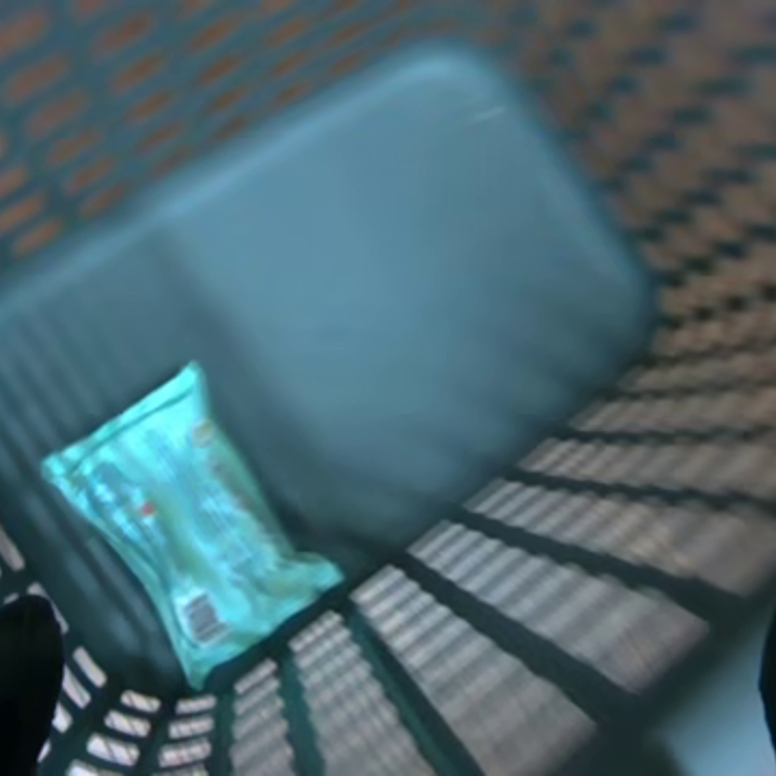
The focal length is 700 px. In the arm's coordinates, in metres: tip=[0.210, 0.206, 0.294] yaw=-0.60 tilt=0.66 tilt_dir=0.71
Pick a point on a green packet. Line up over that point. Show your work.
Green packet: at (156, 481)
Going straight down, the gripper lands at: (292, 544)
Offset right in the image ≈ -0.066 m
Offset up in the image ≈ 0.030 m
Image right, in the arm's axes = (cos(yaw), sin(yaw)) = (cos(-0.60), sin(-0.60)) = (0.825, -0.565)
Image up, in the arm's axes = (-sin(yaw), cos(yaw)) = (0.565, 0.825)
Move = offset right · image right + offset up · image up = -0.066 · (0.825, -0.565) + 0.030 · (0.565, 0.825) = (-0.038, 0.062) m
New position = tip + move = (0.210, 0.206) + (-0.038, 0.062) = (0.172, 0.268) m
Length of the move = √((-0.038)² + 0.062²) = 0.073 m
Lined up before the move (within 0.02 m)? 0.073 ≥ 0.02, so no
